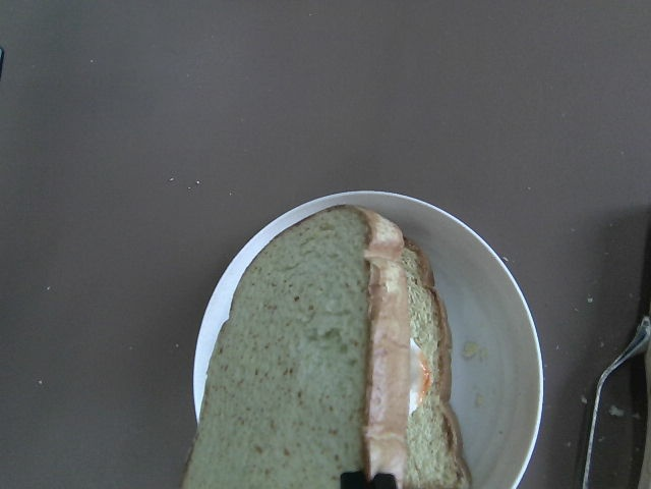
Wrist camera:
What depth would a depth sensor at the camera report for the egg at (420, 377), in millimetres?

approx. 238 mm

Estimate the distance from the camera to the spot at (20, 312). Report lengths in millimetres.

approx. 426 mm

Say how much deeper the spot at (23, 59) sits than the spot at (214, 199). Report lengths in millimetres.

approx. 171 mm

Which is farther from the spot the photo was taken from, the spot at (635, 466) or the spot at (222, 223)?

the spot at (222, 223)

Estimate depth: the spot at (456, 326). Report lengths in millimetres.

approx. 261 mm

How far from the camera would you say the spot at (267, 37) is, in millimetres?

approx. 383 mm

